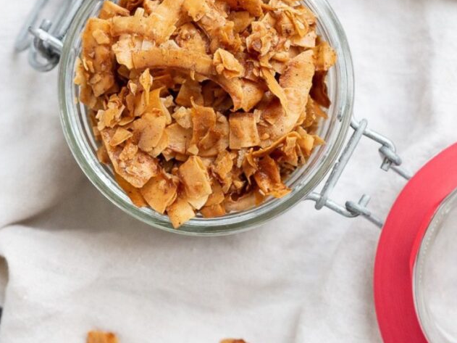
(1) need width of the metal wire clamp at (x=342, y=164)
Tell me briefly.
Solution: Measured across, the metal wire clamp at (x=342, y=164) comes to 0.030 m.
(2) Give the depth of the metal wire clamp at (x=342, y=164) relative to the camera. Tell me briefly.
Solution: From the viewpoint of this photo, the metal wire clamp at (x=342, y=164) is 0.382 m away.
